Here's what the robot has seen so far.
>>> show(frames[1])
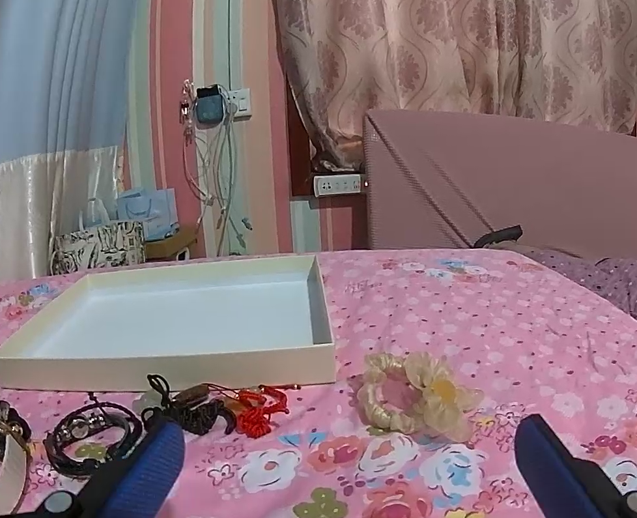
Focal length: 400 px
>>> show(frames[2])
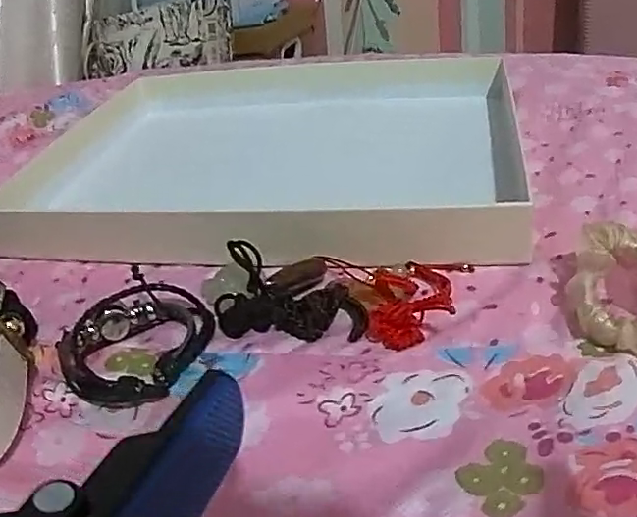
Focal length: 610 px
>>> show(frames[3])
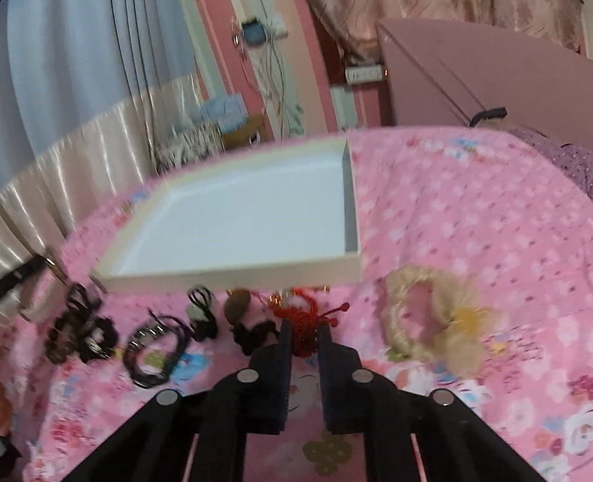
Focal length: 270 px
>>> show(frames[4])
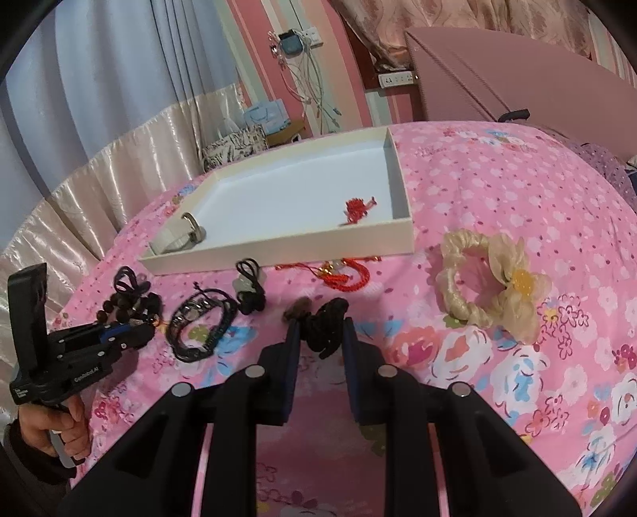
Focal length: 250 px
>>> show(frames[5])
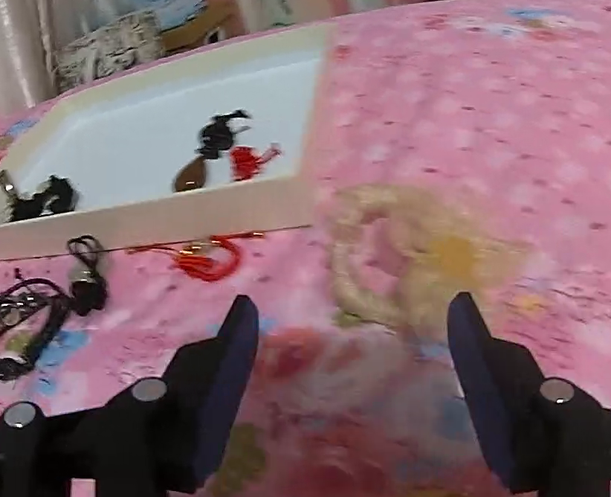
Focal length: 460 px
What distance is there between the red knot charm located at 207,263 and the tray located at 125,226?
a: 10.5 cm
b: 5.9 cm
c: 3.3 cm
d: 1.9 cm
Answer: b
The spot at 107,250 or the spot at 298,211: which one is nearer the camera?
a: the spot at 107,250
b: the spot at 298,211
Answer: b
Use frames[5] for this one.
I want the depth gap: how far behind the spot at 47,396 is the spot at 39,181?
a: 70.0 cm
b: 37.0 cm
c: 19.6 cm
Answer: c
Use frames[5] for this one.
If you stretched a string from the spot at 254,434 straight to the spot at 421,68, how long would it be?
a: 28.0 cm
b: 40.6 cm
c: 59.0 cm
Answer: a
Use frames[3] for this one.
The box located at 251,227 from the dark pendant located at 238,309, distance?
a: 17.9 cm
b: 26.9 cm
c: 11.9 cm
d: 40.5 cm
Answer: c
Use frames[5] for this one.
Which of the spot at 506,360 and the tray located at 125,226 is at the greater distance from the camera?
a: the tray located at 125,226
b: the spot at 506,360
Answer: a
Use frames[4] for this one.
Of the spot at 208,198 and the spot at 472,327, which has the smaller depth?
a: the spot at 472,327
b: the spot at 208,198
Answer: a
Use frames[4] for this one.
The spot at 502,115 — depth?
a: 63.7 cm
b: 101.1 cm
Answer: a
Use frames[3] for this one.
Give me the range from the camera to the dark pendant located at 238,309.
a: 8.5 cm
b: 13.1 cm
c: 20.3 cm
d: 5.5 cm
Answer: c
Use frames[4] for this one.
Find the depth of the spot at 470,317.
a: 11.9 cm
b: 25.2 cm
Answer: a
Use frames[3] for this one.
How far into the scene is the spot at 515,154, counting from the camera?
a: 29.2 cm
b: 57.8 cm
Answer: a
